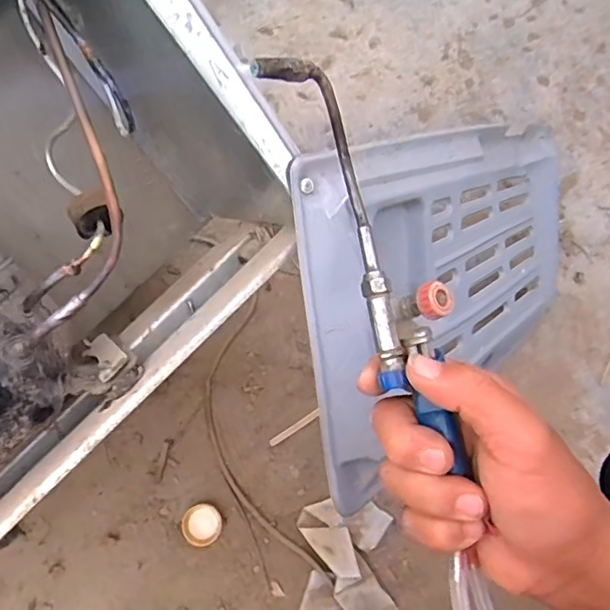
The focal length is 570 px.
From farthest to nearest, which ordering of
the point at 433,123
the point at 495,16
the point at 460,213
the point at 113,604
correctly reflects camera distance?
the point at 495,16, the point at 433,123, the point at 113,604, the point at 460,213

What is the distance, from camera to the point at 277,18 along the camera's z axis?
39.55 inches

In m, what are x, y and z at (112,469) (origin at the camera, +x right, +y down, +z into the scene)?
(-0.252, 0.216, 0.748)

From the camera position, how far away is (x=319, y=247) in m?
0.39

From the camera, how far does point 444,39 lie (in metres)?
1.02

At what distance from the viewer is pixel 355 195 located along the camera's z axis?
0.30 metres

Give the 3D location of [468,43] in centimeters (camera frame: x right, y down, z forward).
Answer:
(29.3, -46.6, 101.9)

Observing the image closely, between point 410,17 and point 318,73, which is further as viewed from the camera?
point 410,17

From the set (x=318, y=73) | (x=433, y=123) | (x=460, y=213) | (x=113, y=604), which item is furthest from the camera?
(x=433, y=123)

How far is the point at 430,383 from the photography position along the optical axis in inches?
10.74

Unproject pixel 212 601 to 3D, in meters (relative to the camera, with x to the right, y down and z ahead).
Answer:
(-0.116, 0.371, 0.712)

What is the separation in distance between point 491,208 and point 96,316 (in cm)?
42.9

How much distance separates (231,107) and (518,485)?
0.866ft

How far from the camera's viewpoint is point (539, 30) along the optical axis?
1.07 m

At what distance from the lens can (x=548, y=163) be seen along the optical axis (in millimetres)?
711

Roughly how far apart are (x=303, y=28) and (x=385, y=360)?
2.892ft

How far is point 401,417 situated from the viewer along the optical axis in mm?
290

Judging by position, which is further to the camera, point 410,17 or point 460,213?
point 410,17

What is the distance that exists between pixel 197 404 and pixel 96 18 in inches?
20.45

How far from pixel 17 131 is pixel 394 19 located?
800 millimetres

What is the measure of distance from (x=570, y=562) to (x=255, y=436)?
556 mm

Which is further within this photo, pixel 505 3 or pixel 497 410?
pixel 505 3

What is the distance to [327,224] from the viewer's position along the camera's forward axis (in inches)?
15.36
